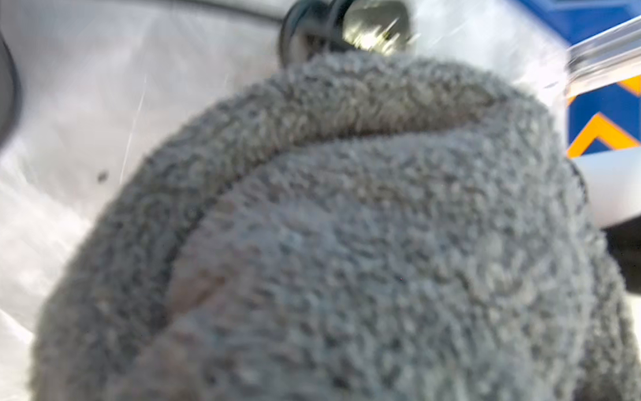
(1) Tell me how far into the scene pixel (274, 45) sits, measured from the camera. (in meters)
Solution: about 0.252 m
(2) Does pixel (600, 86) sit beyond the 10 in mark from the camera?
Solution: yes
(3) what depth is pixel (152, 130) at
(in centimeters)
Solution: about 21.1 cm
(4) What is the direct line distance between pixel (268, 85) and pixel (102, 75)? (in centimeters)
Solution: about 16.7 cm
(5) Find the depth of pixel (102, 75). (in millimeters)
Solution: about 204 mm
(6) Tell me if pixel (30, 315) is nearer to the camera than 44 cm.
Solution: yes
